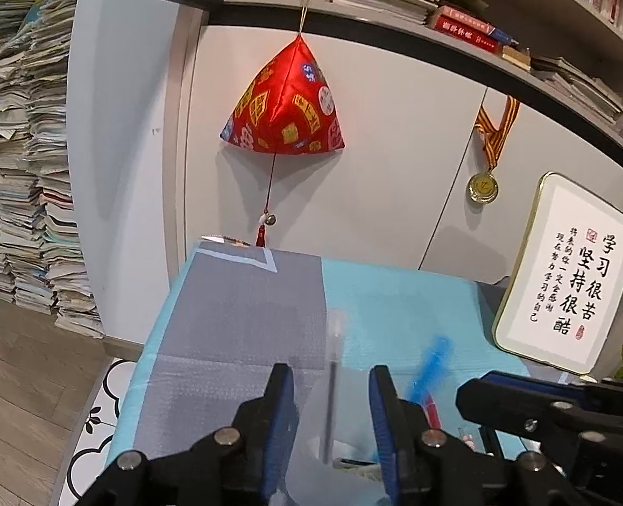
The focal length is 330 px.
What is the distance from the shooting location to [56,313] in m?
0.836

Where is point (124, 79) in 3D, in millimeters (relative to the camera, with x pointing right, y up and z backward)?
(-322, 304, -442)

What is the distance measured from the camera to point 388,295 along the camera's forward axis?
412mm

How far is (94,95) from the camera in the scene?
1.480 ft

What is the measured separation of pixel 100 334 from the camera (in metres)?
0.832

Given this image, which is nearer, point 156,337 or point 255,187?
point 156,337

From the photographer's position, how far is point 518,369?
1.079 ft

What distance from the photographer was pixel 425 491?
55 mm

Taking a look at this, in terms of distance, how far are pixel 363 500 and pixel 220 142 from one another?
0.582 metres

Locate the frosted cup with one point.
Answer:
(328, 457)

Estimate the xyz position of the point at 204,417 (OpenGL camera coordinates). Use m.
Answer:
(-0.087, -0.127, -0.228)

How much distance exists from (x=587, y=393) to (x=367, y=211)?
1.855 ft

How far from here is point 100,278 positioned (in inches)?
26.19

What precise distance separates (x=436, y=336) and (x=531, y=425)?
0.285 m

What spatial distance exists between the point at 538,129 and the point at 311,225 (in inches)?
20.30

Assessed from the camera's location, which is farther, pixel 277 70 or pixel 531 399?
pixel 277 70

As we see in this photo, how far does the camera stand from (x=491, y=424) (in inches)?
3.97

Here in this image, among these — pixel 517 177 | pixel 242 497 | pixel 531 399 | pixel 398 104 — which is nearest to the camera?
pixel 242 497
